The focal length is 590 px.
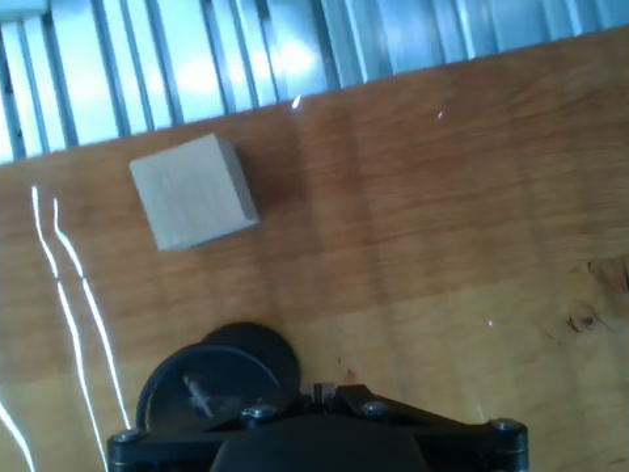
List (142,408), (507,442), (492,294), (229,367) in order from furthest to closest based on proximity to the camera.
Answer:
1. (492,294)
2. (229,367)
3. (142,408)
4. (507,442)

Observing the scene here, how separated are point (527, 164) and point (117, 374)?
0.336 m

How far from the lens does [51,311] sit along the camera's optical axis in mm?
444

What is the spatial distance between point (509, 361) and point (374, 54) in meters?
0.243

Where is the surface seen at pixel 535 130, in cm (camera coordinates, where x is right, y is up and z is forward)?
(15.9, 7.6, 42.2)

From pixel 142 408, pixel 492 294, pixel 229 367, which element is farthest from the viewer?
pixel 492 294

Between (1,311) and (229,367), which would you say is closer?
(229,367)

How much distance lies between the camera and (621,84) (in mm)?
418

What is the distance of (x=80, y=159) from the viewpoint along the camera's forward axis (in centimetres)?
44.1

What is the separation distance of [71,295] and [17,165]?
10.4 centimetres

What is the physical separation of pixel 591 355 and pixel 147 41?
0.396 m

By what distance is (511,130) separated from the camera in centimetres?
42.3

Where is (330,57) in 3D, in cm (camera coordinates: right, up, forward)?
(1.2, 13.1, 43.3)

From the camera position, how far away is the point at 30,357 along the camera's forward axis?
1.462ft

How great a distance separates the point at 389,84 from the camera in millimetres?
427

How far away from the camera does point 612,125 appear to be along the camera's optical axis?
0.418m

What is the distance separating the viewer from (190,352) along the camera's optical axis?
351 millimetres

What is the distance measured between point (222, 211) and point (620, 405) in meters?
0.313

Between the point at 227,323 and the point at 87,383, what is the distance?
0.370 ft

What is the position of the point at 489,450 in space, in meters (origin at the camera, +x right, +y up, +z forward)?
(0.036, -0.044, 0.121)

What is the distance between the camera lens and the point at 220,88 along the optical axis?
1.439 ft

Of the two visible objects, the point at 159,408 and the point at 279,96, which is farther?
the point at 279,96

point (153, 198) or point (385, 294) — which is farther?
point (385, 294)
